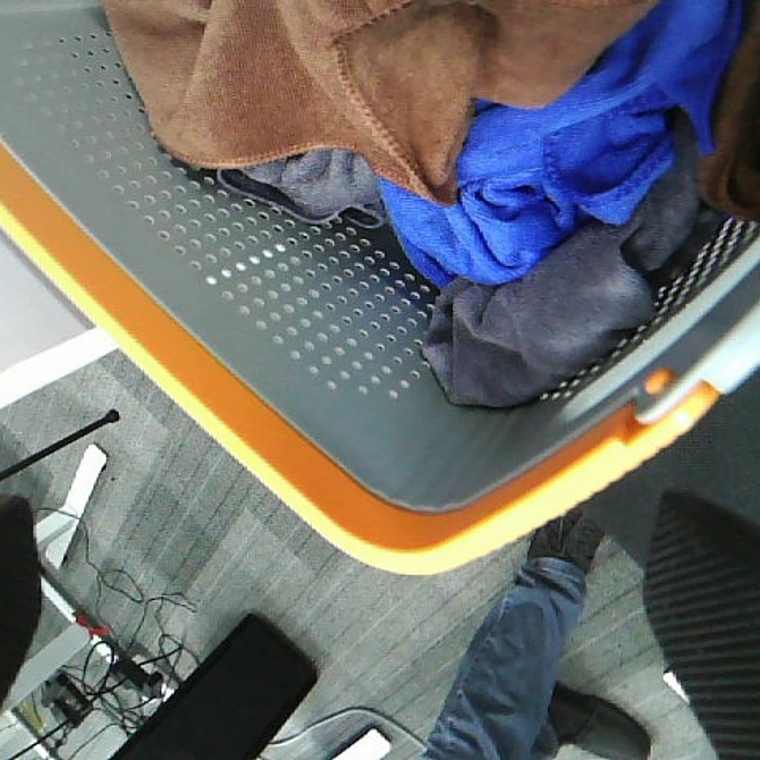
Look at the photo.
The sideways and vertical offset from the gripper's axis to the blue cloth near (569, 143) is 85 mm to the right and 40 mm up.
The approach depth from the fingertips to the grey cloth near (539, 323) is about 181 mm.
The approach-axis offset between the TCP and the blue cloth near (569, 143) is 191 mm.
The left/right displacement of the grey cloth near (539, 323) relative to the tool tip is 78 mm to the right.
